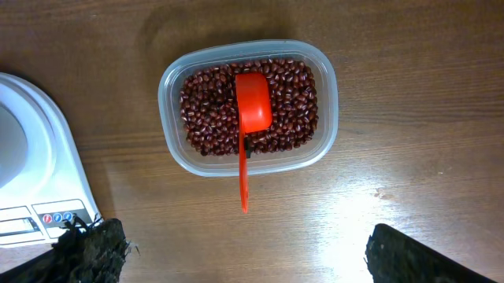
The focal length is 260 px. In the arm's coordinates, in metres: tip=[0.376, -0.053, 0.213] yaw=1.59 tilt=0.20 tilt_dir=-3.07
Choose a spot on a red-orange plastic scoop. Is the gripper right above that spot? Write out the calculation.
Red-orange plastic scoop: at (253, 93)
Going straight down, the gripper lands at: (252, 138)
Gap right in the image ≈ 0.000 m
Gap up in the image ≈ 0.046 m
Image right, in the arm's axes = (cos(yaw), sin(yaw)) = (cos(1.59), sin(1.59)) = (-0.019, 1.000)
Image up, in the arm's axes = (-sin(yaw), cos(yaw)) = (-1.000, -0.019)
Move = gap right * image right + gap up * image up = 0.000 * (-0.019, 1.000) + 0.046 * (-1.000, -0.019) = (-0.046, -0.001) m
Goal = tip + move = (0.376, -0.053) + (-0.046, -0.001) = (0.330, -0.054) m
Length of the move = sqrt((-0.046)^2 + (-0.001)^2) = 0.046 m
Lined up (within 0.02 m)? 0.046 >= 0.02, so no
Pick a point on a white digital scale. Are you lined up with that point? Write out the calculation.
White digital scale: at (46, 196)
Going straight down, the gripper lands at: (252, 138)
Gap right in the image ≈ -0.257 m
Gap up in the image ≈ -0.084 m
Image right, in the arm's axes = (cos(yaw), sin(yaw)) = (cos(1.59), sin(1.59)) = (-0.019, 1.000)
Image up, in the arm's axes = (-sin(yaw), cos(yaw)) = (-1.000, -0.019)
Move = gap right * image right + gap up * image up = -0.257 * (-0.019, 1.000) + (-0.084) * (-1.000, -0.019) = (0.089, -0.255) m
Goal = tip + move = (0.376, -0.053) + (0.089, -0.255) = (0.465, -0.308) m
Length of the move = sqrt(0.089^2 + (-0.255)^2) = 0.270 m
Lined up (within 0.02 m)? 0.270 >= 0.02, so no
